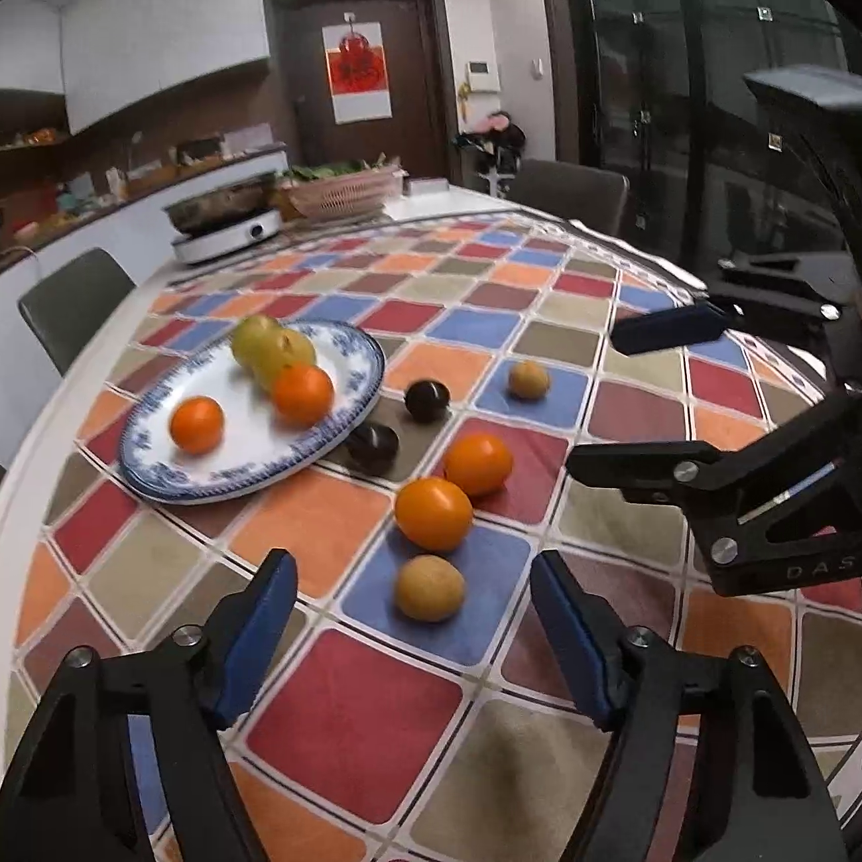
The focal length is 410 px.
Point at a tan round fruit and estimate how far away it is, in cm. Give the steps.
Position in the image: (430, 587)
Edge pixels: (393, 589), (465, 589)
Size in pixels = 465 - 393 = 72 px
Physical size ≈ 2.9 cm
Depth = focal length * physical size / size in pixels = 410 * 2.9 / 72 = 16.5 cm
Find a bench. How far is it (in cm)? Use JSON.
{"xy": [738, 615], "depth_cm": 13.7}
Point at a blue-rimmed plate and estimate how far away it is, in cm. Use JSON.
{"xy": [318, 429], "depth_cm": 24.6}
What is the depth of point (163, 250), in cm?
151.2
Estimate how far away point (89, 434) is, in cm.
29.9
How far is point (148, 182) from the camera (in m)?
1.339
